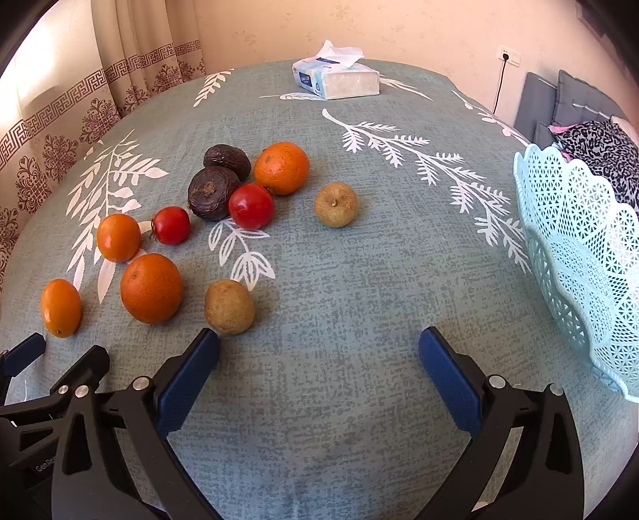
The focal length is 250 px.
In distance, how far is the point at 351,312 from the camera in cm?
12.0

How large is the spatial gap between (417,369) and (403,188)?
0.131 metres

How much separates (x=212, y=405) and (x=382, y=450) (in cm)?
7.8

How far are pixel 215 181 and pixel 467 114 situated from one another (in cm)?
36.7

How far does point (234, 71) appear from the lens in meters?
0.391

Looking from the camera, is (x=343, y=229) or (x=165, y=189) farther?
(x=165, y=189)

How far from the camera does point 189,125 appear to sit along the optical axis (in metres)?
0.277

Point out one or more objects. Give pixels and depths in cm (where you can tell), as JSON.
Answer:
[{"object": "light-blue lattice basket", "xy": [579, 256]}, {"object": "brown fruit", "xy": [229, 306], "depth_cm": 10.3}, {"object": "tissue box", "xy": [338, 78], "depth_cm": 26.4}, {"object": "patterned cloth", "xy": [599, 136]}]

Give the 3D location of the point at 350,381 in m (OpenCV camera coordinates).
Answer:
(0.015, 0.052, 0.098)

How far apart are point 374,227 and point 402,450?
12.6 centimetres

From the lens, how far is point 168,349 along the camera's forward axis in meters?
0.108

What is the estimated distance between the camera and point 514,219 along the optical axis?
15.4 cm

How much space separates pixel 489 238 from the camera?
142mm

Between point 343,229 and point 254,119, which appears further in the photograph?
point 254,119

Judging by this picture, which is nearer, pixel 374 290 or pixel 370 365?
pixel 370 365

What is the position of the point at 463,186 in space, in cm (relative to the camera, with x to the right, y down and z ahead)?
(12.6, -6.5, 17.6)

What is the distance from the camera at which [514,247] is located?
138mm

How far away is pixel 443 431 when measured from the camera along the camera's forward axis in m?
0.078
